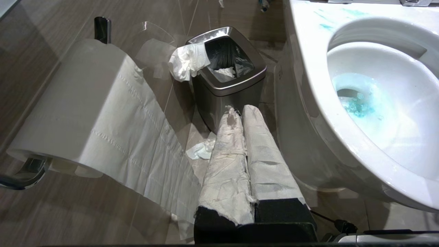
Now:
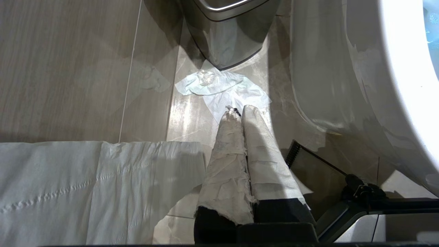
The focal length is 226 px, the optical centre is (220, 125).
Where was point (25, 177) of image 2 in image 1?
[150, 104]
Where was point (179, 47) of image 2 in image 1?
[191, 124]
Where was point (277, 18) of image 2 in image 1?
[265, 104]
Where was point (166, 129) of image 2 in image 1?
hidden
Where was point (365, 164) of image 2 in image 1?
[355, 219]
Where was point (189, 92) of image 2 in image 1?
[197, 157]
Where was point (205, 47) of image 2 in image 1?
[211, 123]
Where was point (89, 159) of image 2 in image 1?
[161, 120]
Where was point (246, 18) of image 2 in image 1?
[238, 98]
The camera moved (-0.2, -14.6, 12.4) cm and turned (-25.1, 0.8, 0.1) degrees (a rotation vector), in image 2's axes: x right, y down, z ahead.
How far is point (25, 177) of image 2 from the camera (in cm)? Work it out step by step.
Match in image 1: (150, 104)
Lens distortion: small
With the camera's turn undone = (150, 104) rotated by (25.1, -0.8, -0.1) degrees = (135, -8)
Disparity in y = -8 - 177 = -185 px
Pixels from centre = -8 - 125 = -133 px
Depth = (focal length × move down - pixels from centre × move ahead) / disparity = (226 × (-14.6) - (-133) × 12.4) / (-185) = (-3299.6 - (-1649.2)) / (-185) = -1650.4 / (-185) = 8.9 cm
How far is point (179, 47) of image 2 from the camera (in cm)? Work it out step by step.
Match in image 1: (191, 124)
Lens distortion: small
With the camera's turn undone = (191, 124) rotated by (25.1, -0.8, -0.1) degrees = (184, 18)
Disparity in y = 18 - 47 = -29 px
Pixels from centre = 18 - 125 = -107 px
Depth = (focal length × move down - pixels from centre × move ahead) / disparity = (226 × (-14.6) - (-107) × 12.4) / (-29) = (-3299.6 - (-1326.8)) / (-29) = -1972.8 / (-29) = 68.0 cm
